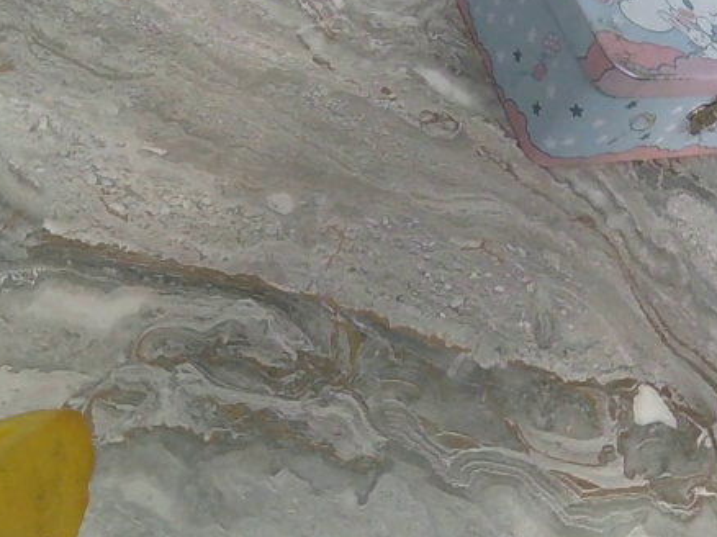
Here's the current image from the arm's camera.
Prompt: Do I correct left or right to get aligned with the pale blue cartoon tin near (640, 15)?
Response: right

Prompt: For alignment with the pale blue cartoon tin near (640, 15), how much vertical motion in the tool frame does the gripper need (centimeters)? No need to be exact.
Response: Jog 2 centimetres up.

